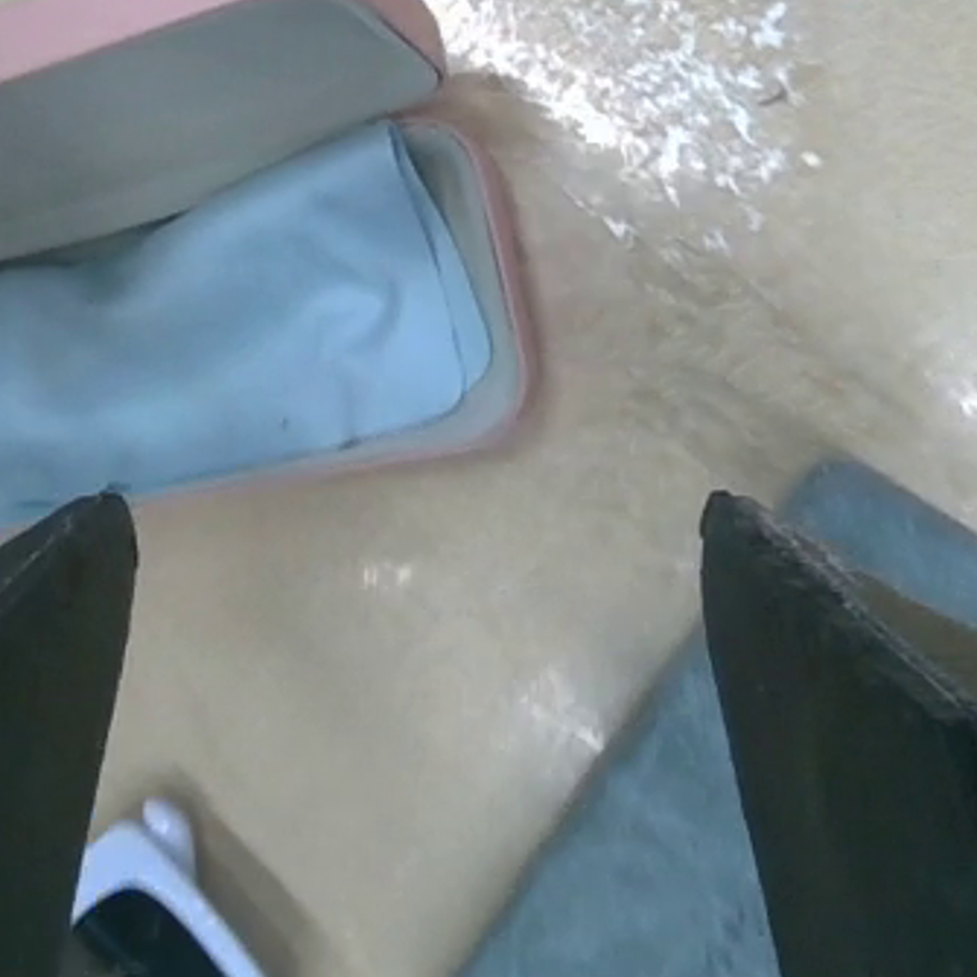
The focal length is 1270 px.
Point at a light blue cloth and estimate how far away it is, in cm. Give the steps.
Location: (258, 336)
Opposite edges: (153, 227), (237, 470)
Span in the image = sqrt((237 - 153)^2 + (470 - 227)^2) = 257 px
Actual span: about 5.6 cm
Depth = focal length * actual span / span in the image = 1270 * 5.6 / 257 = 27.7 cm
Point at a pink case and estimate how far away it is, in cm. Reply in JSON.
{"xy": [33, 132], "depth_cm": 23.6}
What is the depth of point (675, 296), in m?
0.26
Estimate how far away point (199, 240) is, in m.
0.27
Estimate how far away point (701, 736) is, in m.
0.23
